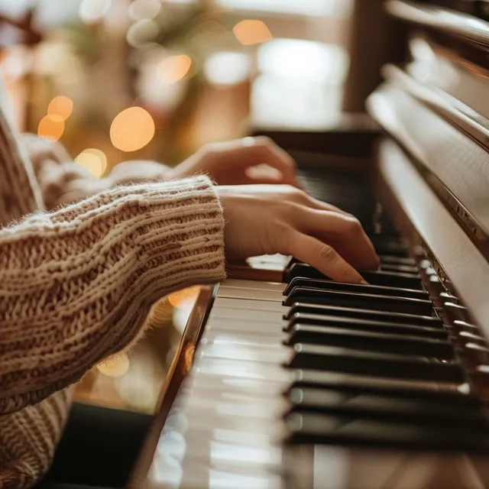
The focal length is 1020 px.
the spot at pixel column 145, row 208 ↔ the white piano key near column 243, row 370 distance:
12.6 cm
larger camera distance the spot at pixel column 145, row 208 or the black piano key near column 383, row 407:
the spot at pixel column 145, row 208
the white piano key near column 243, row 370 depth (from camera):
52.1 cm
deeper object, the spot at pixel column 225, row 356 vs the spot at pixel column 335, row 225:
the spot at pixel column 335, row 225
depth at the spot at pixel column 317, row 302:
57.8 cm
